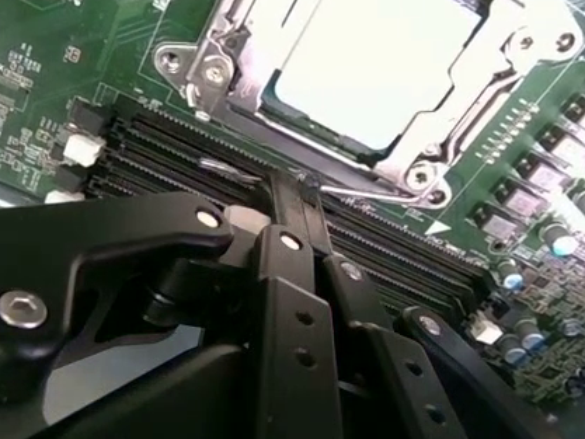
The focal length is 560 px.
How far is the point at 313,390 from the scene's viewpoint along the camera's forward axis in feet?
0.250

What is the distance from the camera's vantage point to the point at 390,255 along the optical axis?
0.196 metres

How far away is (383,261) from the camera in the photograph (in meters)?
0.197

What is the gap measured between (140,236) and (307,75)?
0.079m

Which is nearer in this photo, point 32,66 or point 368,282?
point 368,282

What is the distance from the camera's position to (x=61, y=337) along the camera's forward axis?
6.8 cm

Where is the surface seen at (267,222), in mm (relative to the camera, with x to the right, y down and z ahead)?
(-6, 1, 135)

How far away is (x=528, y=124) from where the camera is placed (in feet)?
0.571

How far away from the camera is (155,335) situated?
10.8 cm

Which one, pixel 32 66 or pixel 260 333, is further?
pixel 32 66

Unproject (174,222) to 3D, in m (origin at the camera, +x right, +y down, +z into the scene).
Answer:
(-0.022, 0.001, 0.103)

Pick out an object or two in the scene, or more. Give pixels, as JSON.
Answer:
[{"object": "thin wire lever", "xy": [369, 197]}]

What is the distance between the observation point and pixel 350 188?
0.181m

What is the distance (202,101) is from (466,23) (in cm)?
7.4

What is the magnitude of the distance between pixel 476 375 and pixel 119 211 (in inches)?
2.92

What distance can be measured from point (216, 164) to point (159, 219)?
73 mm

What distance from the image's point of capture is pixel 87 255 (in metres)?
0.083

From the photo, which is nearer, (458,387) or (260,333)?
(260,333)
